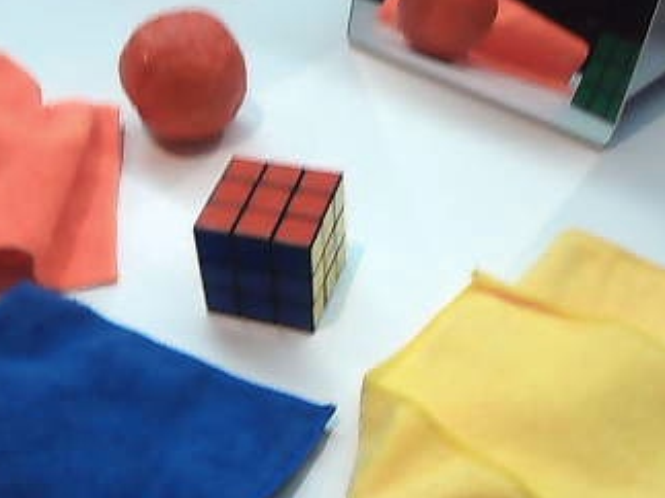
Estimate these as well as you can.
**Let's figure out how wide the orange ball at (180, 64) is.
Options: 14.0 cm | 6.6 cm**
6.6 cm

